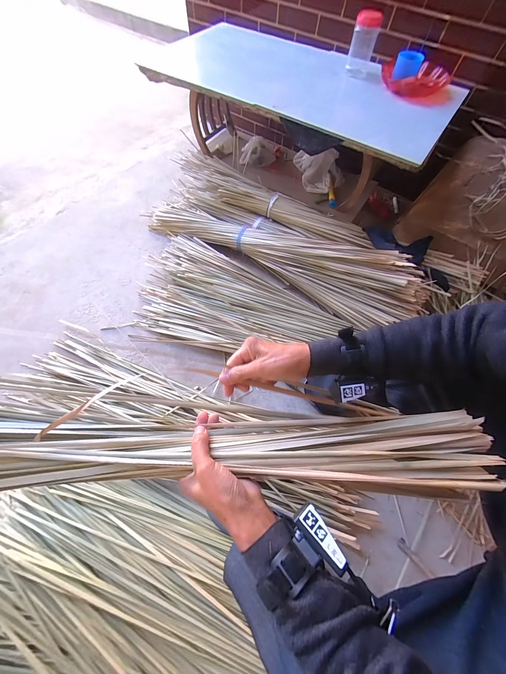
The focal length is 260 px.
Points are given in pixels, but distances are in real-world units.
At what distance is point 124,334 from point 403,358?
0.951 m

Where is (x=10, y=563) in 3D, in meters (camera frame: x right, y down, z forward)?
(-0.588, 0.549, 0.617)

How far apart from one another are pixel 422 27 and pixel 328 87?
335 mm

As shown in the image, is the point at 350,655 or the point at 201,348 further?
the point at 201,348

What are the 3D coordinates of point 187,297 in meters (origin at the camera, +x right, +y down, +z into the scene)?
(-0.265, -0.161, 1.027)

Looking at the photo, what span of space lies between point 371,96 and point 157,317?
1132 millimetres

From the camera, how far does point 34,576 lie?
60.8 cm

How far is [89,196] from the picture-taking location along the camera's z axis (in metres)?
1.297

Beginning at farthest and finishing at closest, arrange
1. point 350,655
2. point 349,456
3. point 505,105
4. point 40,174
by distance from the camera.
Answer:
point 40,174 > point 505,105 > point 349,456 > point 350,655

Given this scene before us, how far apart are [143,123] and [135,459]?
2127 mm

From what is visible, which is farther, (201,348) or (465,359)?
(201,348)

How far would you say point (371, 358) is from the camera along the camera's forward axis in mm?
357

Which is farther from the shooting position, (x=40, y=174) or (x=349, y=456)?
(x=40, y=174)

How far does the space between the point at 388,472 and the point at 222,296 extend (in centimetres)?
81.9

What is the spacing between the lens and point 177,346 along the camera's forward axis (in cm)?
98.0

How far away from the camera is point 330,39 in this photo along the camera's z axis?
109.9 centimetres

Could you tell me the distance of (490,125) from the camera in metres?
0.932

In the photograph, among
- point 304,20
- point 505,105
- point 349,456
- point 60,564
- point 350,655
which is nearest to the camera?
point 350,655

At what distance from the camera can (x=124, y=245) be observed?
3.906 feet

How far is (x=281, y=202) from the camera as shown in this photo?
1105 millimetres

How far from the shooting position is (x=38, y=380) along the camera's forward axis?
0.869 metres

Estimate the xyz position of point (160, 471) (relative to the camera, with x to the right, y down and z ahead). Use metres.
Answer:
(-0.122, 0.177, 0.337)

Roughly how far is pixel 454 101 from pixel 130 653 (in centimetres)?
182.6
